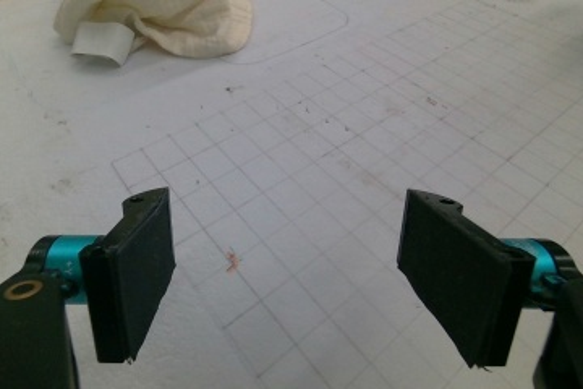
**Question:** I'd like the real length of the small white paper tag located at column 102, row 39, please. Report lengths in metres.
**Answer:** That's around 0.04 metres.

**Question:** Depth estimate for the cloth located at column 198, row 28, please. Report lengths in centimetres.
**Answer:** Depth: 28 centimetres.

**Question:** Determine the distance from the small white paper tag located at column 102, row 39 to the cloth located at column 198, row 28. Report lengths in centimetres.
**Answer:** It comes to 7 centimetres.

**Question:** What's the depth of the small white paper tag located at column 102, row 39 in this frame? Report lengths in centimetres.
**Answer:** Roughly 27 centimetres.

